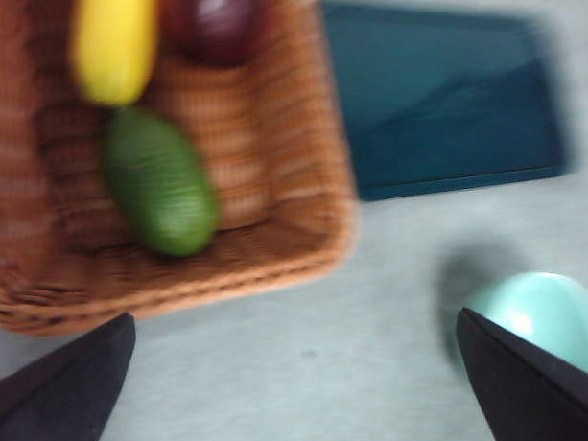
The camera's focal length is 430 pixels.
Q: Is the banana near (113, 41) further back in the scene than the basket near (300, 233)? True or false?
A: false
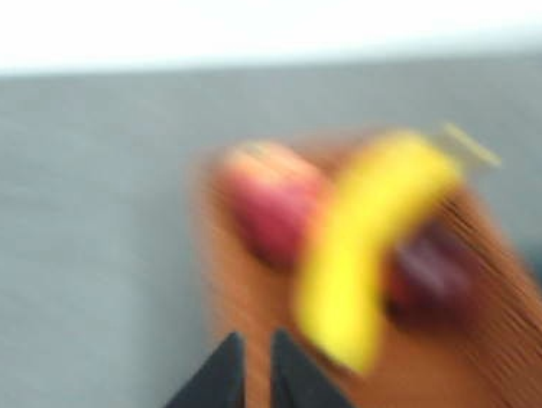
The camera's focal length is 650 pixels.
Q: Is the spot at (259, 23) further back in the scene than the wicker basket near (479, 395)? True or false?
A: true
